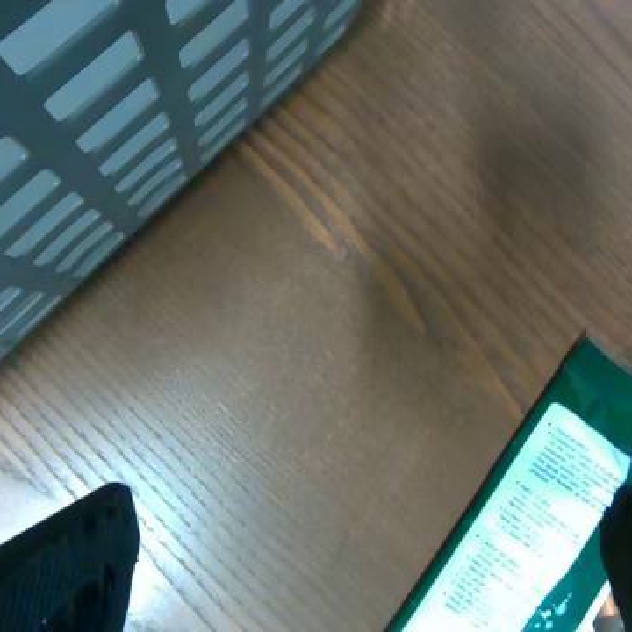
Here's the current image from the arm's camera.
If I wanted my jaws lined up with the green packet, how far would I slide sideways?
Looks like 5.1 inches to the right.
What distance along the pointing axis separates the jaws from the green packet?
Around 6.8 inches to go.
